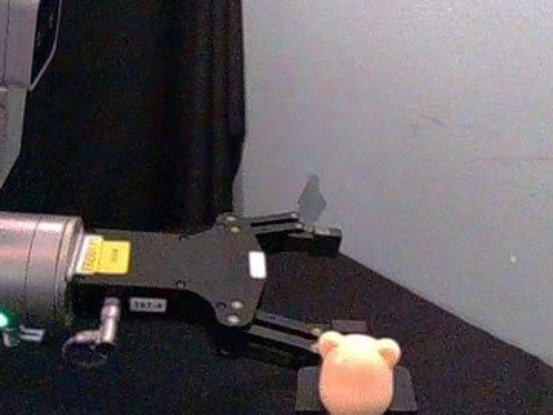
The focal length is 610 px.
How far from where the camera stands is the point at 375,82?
0.658 meters

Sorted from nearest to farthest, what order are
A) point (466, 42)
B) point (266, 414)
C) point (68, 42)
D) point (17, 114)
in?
1. point (17, 114)
2. point (266, 414)
3. point (466, 42)
4. point (68, 42)

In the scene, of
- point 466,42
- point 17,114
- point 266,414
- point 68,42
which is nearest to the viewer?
point 17,114

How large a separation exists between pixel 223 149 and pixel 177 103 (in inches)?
3.93

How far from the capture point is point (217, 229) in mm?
350

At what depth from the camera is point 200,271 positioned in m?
0.318

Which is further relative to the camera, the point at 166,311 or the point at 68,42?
the point at 68,42

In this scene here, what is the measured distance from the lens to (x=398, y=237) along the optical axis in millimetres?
651

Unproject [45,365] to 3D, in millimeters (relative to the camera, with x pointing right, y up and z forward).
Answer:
(-177, -121, 483)

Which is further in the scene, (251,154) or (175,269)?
(251,154)

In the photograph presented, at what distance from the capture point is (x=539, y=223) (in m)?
0.488

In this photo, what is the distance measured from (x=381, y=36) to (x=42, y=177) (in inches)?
21.04

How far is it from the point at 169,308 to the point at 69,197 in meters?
0.657

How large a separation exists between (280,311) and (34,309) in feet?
1.044

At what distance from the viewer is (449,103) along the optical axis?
22.25 inches

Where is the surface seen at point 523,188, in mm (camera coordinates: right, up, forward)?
(210, 16, 499)

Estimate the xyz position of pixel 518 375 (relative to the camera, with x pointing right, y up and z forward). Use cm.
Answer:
(19.2, -13.4, 46.9)

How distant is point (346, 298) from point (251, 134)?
1.298ft

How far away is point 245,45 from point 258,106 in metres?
0.101

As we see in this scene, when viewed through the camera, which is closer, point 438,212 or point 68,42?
point 438,212

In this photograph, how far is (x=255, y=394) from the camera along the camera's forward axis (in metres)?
0.445

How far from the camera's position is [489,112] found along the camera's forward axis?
52.3 cm

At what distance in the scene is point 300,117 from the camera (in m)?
0.807
